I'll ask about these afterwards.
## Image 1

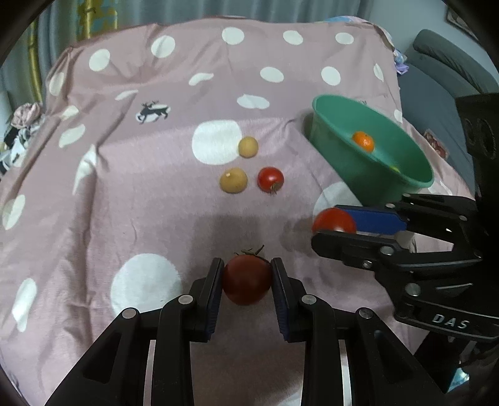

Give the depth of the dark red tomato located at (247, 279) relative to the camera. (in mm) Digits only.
102

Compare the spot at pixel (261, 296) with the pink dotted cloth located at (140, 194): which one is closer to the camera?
spot at pixel (261, 296)

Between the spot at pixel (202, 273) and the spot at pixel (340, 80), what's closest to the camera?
spot at pixel (202, 273)

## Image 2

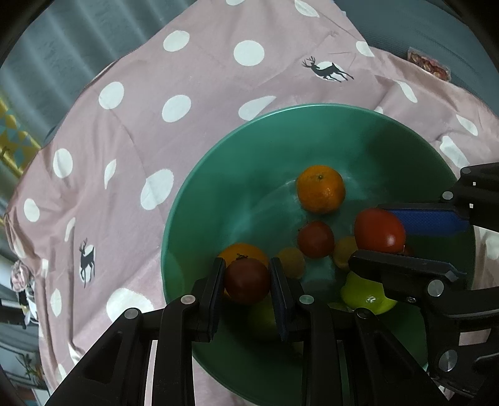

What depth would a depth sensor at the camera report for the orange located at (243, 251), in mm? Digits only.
139

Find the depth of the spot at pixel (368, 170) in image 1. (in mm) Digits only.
165

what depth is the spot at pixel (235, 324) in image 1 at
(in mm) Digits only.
129

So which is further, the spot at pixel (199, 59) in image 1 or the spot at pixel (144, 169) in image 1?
spot at pixel (199, 59) in image 1

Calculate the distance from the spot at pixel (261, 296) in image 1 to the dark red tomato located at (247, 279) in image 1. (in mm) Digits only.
15

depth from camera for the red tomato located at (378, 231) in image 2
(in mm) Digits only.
78

